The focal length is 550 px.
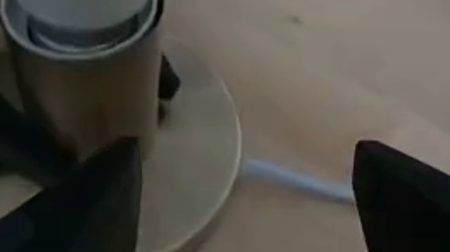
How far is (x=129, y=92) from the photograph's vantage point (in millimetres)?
140

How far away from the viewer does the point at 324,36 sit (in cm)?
23.9

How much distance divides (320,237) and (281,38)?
0.087 meters

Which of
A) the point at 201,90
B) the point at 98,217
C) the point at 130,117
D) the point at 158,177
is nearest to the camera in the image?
the point at 98,217

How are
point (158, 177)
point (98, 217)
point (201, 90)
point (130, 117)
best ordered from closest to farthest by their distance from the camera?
point (98, 217) < point (130, 117) < point (158, 177) < point (201, 90)

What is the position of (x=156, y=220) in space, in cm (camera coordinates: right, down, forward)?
(-2.1, 2.8, 17.1)

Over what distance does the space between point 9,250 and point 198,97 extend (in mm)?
138

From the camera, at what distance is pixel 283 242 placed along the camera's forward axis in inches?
7.45

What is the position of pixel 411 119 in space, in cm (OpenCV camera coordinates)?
(7.3, -0.3, 22.1)

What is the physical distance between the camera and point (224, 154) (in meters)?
0.187

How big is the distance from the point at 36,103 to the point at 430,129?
151mm

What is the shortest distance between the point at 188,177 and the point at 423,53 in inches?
4.90

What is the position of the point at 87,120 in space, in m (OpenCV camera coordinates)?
(-0.036, -0.001, 0.144)

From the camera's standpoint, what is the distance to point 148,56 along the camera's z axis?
13.5 centimetres

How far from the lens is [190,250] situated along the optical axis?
0.179m

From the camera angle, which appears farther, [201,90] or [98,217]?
[201,90]

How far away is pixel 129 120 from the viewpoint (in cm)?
15.2

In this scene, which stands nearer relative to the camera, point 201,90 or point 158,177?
point 158,177

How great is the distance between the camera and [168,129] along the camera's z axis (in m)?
0.187

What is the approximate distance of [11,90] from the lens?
19.6 centimetres

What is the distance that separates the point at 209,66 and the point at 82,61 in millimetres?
88

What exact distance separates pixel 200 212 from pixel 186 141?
25 millimetres
